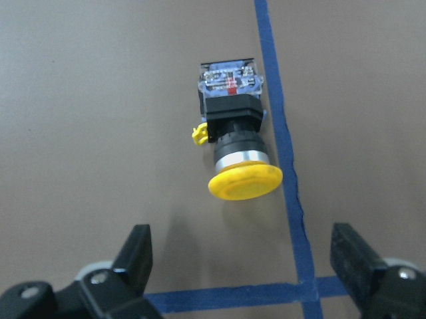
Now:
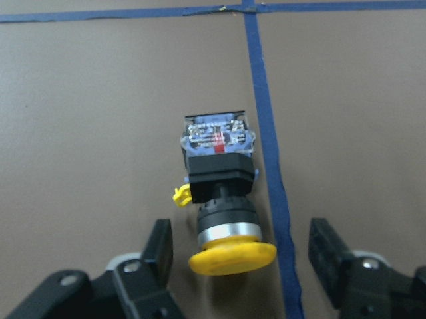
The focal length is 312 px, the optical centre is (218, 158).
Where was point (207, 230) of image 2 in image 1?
[223, 158]
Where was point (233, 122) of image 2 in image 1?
[243, 68]
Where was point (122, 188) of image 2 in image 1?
[145, 131]
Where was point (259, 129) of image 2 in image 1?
[266, 79]
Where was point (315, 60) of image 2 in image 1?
[318, 15]
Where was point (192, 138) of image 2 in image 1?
[207, 83]
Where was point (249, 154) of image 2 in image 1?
[257, 96]
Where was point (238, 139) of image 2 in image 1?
[248, 82]
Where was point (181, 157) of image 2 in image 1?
[197, 103]
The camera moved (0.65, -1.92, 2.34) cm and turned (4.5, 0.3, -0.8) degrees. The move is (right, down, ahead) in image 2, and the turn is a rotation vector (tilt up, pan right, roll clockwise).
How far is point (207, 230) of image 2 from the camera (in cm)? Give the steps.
Same point in image 1: (223, 158)
Lens distortion: small
Corrected for the turn = (223, 158) rotated by (-4.5, -0.3, 0.8) degrees = (221, 183)
Parallax in y = 183 - 230 = -47 px
Pixels from centre = 183 - 158 = 25 px
Depth = (focal length × move down - pixels from centre × move ahead) / parallax = (312 × (-1.92) - 25 × 2.34) / (-47) = (-599.04 - 58.5) / (-47) = -657.54 / (-47) = 14.0 cm
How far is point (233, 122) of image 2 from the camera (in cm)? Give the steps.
Same point in image 1: (243, 68)
Lens distortion: small
Corrected for the turn = (243, 68) rotated by (-4.5, -0.3, 0.8) degrees = (242, 94)
Parallax in y = 94 - 122 = -28 px
Pixels from centre = 94 - 158 = -64 px
Depth = (focal length × move down - pixels from centre × move ahead) / parallax = (312 × (-1.92) - (-64) × 2.34) / (-28) = (-599.04 - (-149.76)) / (-28) = -449.28 / (-28) = 16.0 cm
